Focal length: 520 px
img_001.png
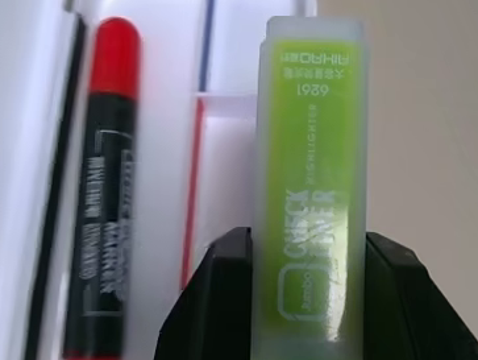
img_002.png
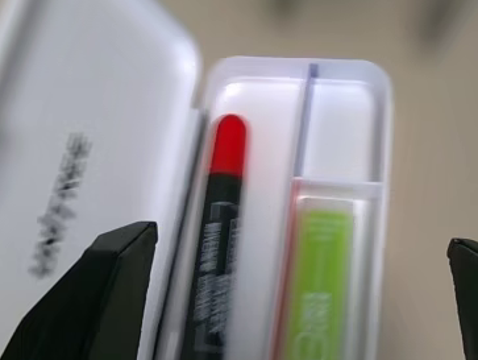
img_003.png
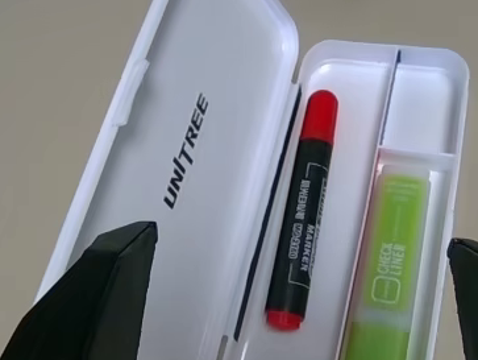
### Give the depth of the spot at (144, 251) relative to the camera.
0.112 m

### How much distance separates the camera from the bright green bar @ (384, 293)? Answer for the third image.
0.221 m

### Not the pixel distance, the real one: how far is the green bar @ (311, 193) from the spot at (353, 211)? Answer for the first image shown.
0.010 m

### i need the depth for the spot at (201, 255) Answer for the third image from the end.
0.173 m

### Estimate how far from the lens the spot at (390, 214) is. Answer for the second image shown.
0.221 m

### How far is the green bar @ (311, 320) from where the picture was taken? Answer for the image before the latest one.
0.196 m

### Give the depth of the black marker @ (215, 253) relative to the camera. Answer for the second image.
0.213 m

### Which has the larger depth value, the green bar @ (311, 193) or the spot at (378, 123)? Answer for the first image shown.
the spot at (378, 123)

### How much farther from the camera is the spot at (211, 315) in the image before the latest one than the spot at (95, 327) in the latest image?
0.120 m

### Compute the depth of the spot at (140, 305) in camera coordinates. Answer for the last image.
0.108 m

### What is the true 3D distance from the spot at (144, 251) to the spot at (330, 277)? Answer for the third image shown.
0.143 m

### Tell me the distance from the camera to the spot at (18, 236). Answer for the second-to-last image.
0.175 m

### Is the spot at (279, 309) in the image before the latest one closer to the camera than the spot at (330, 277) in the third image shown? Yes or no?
yes

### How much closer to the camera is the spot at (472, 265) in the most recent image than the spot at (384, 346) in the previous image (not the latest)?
0.090 m

